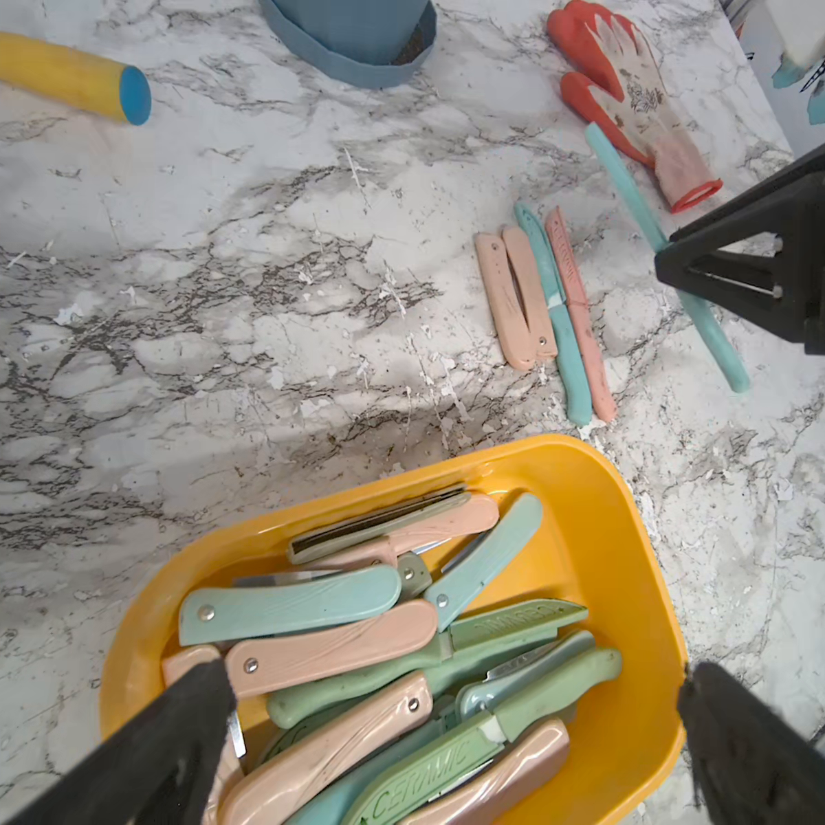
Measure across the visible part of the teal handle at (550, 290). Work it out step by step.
Real size ≈ 16.9 cm
Opposite edges: (529, 207), (584, 425)
Size in pixels = √((584 - 529)² + (425 - 207)²) = 225 px
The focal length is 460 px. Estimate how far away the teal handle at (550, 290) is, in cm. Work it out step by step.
Depth = focal length × real size / size in pixels = 460 × 16.9 / 225 = 34.6 cm
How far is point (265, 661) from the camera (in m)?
0.20
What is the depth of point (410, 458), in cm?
28.2
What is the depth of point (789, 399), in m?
0.45
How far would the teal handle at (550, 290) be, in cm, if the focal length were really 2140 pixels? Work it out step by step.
Depth = focal length × real size / size in pixels = 2140 × 16.9 / 225 = 160.7 cm
